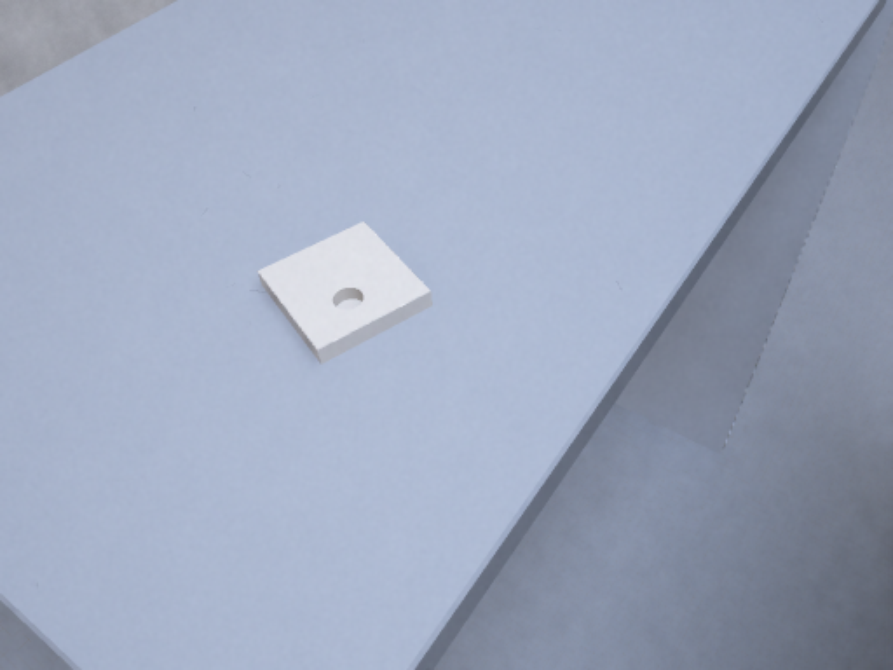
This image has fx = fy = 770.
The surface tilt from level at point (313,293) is 0 degrees.
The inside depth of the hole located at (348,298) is 0.009 metres.
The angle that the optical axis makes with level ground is 49 degrees.
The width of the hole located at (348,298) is 0.017 metres.
